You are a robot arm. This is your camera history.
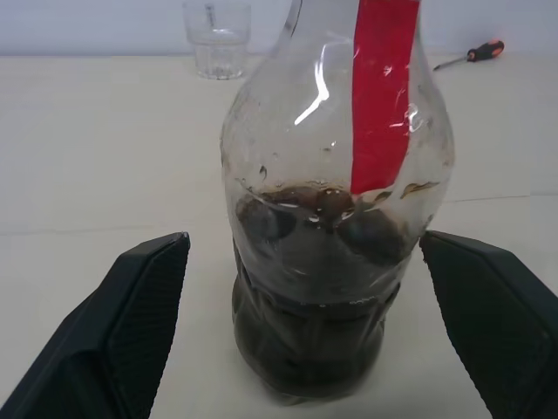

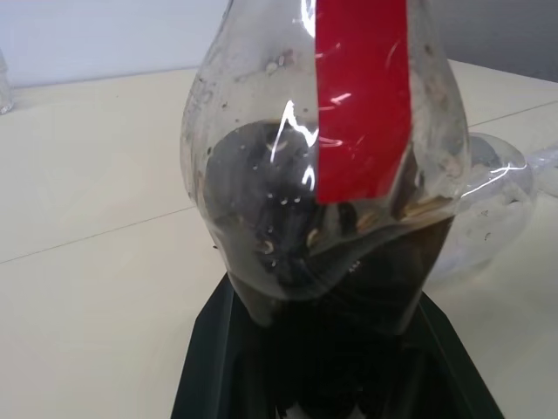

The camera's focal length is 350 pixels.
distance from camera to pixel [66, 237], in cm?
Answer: 20.7 cm
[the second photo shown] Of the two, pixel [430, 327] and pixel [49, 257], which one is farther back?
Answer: pixel [49, 257]
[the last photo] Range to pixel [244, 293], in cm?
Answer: 6.6 cm
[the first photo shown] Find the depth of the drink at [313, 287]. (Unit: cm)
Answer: 9.9 cm
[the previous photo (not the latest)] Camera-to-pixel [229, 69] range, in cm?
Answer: 42.8 cm
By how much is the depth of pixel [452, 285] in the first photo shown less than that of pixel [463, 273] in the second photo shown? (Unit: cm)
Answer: 8.9 cm
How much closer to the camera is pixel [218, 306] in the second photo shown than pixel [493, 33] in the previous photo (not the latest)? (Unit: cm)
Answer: 47.3 cm
